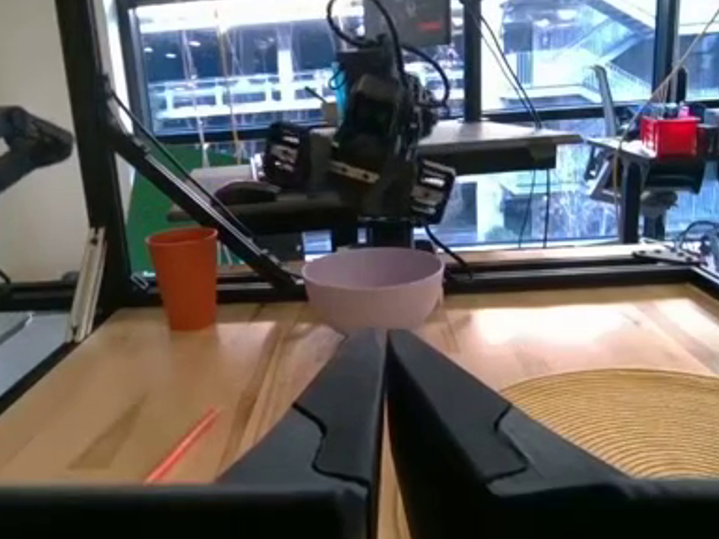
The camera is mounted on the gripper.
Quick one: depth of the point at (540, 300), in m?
around 0.714 m

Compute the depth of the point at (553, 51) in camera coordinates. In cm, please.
around 335.4 cm

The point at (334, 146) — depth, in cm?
around 54.7 cm

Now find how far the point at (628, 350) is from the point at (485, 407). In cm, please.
around 55.6 cm

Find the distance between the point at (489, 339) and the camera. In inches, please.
around 24.2 in

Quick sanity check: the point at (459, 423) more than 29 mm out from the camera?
yes

